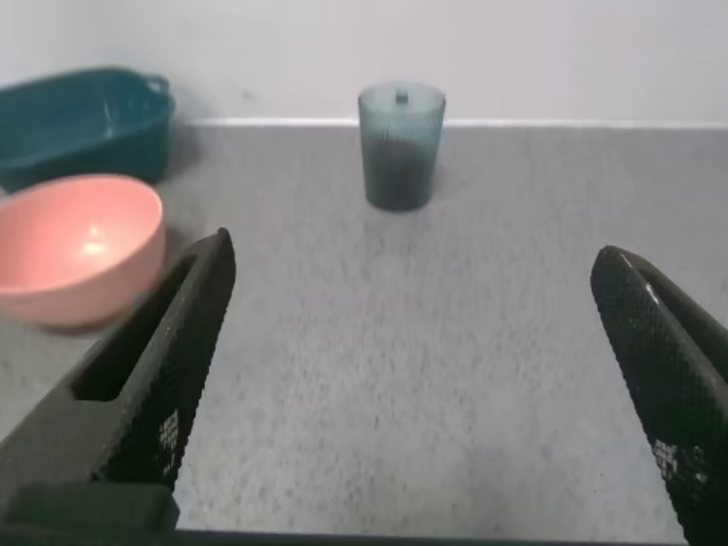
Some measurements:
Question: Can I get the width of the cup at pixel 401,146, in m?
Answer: 0.075

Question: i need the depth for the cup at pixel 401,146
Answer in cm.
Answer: 46.4

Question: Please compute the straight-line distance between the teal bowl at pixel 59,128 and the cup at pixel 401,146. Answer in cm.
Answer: 43.4

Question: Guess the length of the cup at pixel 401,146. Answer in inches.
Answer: 5.2

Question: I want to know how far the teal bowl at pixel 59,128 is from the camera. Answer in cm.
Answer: 59.7

